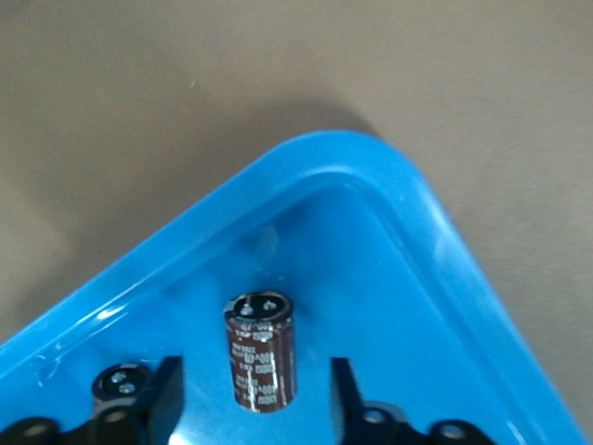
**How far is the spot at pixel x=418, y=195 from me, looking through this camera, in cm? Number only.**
13.5

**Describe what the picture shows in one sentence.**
A robot's black gripper reaches over a blue plastic tray holding two dark brown cylindrical capacitors, with a plain beige-grey surface beneath.

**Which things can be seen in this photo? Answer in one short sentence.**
Two dark cylindrical capacitors, a blue plastic tray, black gripper parts and a plain beige-grey surface.

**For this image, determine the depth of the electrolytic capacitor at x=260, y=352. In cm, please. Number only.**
14.8

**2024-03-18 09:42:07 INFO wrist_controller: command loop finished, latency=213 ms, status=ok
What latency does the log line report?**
213 ms

